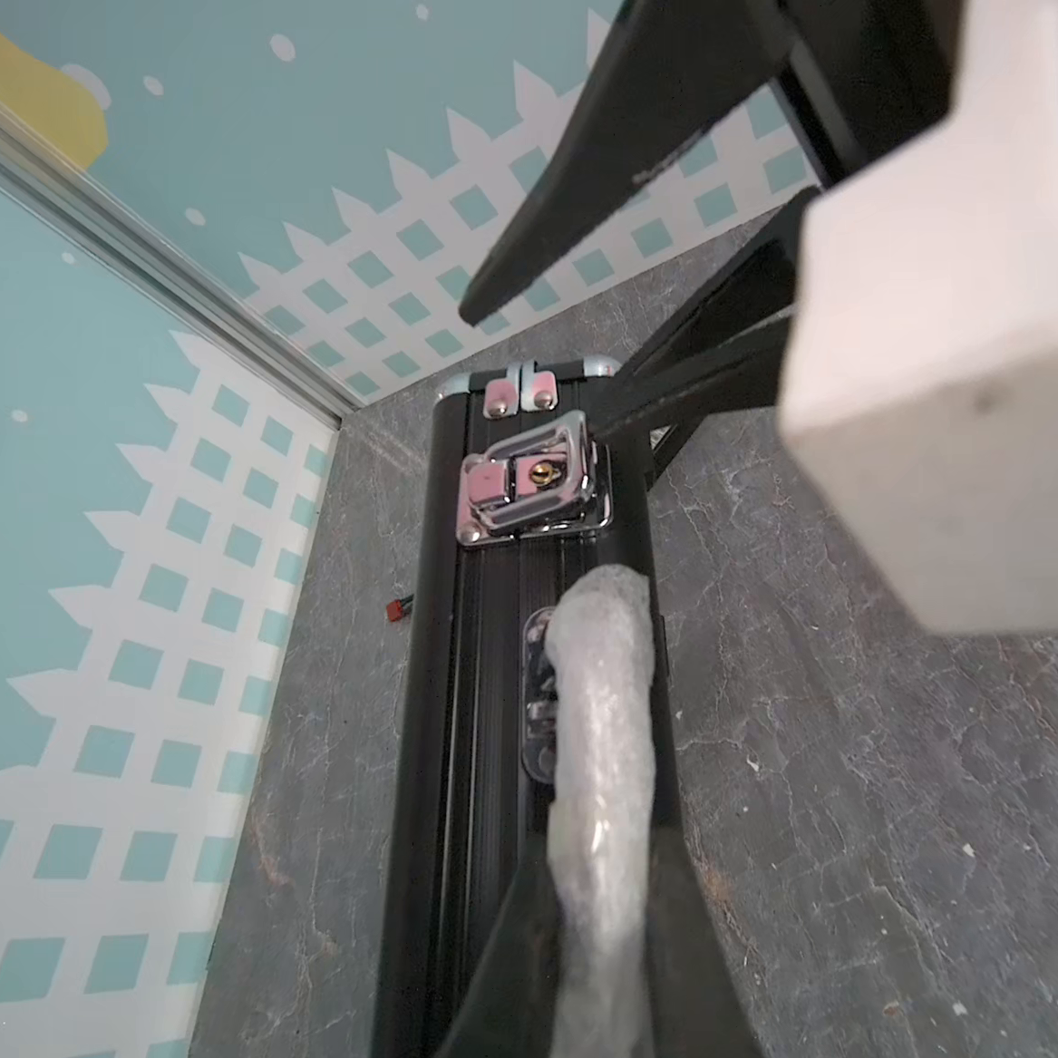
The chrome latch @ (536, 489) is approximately 2.6 centimetres in width.
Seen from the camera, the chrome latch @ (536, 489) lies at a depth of 15.1 centimetres.
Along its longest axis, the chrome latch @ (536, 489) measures 3.8 centimetres.
